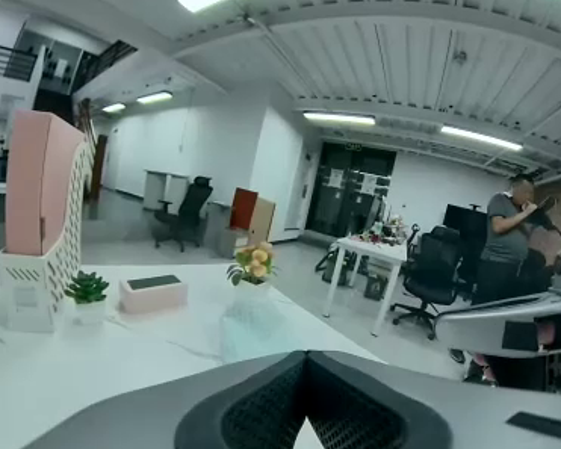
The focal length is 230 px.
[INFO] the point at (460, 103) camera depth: 2.38 m
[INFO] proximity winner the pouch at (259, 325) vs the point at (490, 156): The pouch at (259, 325)
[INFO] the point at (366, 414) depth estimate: 0.06 m
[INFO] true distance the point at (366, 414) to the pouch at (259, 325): 0.36 m
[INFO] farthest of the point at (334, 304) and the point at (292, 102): The point at (292, 102)
